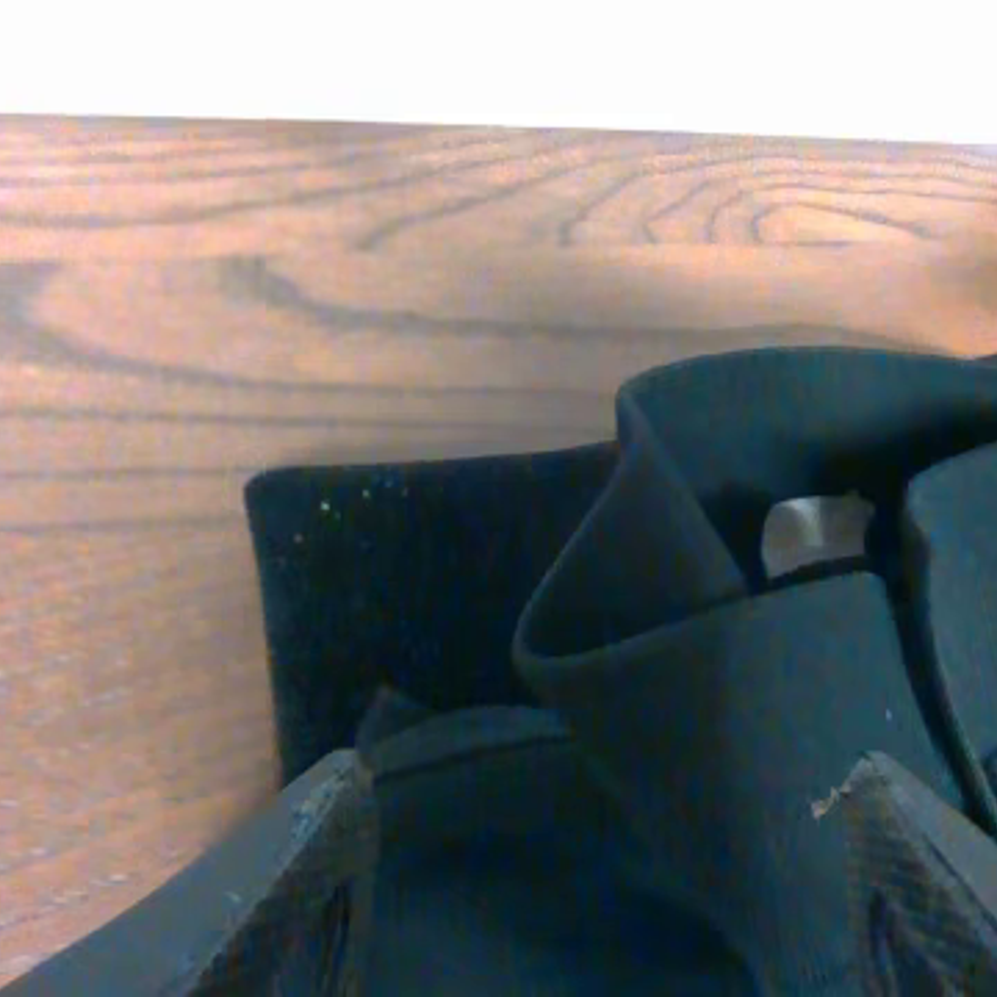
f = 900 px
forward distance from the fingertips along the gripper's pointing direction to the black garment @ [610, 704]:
1.4 inches.
